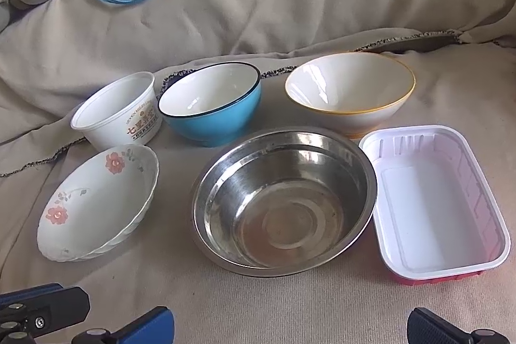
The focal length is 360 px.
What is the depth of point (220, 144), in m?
0.47
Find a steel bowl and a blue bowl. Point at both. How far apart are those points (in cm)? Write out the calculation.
Steel bowl: at (286, 198), depth ≈ 38.4 cm
Blue bowl: at (216, 113), depth ≈ 40.1 cm
Offset in the image plane ≈ 13.0 cm
Depth offset = 40.1 - 38.4 = 1.7 cm
Total distance = sqrt(offset in the image plane^2 + depth offset^2) = sqrt(13.0^2 + 1.7^2) = 13.1 cm
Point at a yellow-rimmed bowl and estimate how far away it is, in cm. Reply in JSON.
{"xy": [353, 92], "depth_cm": 45.8}
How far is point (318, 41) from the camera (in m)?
0.63
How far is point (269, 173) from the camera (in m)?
0.38
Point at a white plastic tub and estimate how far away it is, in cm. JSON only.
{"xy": [441, 227], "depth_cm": 33.1}
